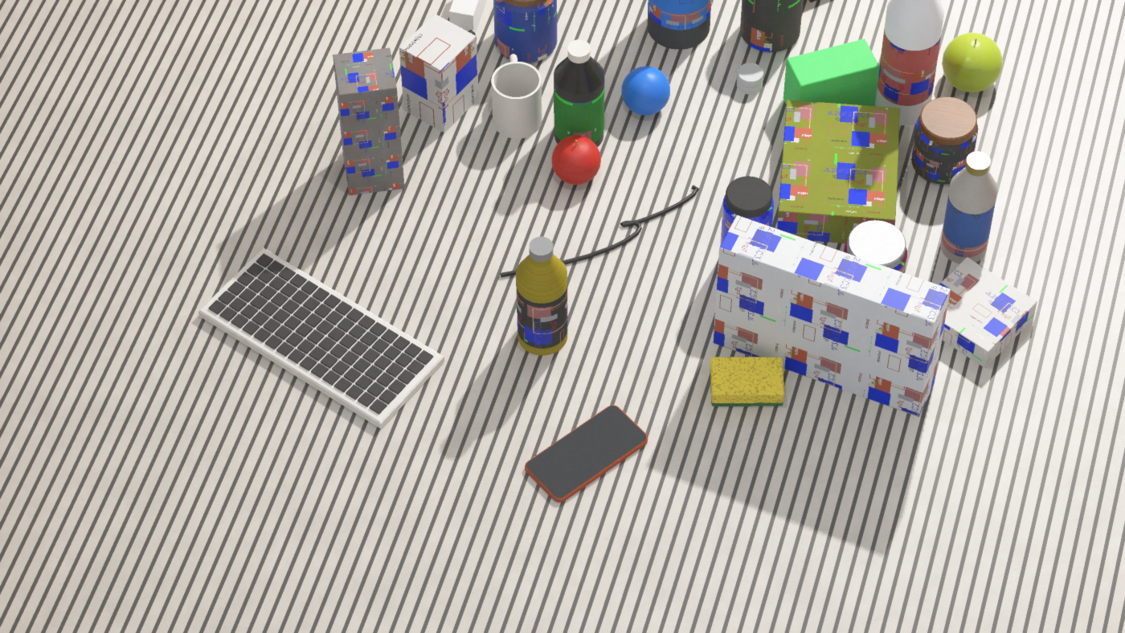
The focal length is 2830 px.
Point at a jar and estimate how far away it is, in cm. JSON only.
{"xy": [943, 139], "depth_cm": 371.2}
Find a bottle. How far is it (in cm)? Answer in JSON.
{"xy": [542, 300], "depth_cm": 352.6}
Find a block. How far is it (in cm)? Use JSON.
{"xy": [833, 75], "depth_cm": 379.3}
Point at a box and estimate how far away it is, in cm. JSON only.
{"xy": [983, 312], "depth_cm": 361.3}
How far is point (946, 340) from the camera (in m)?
3.624
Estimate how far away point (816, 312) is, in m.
3.487
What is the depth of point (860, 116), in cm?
378.4
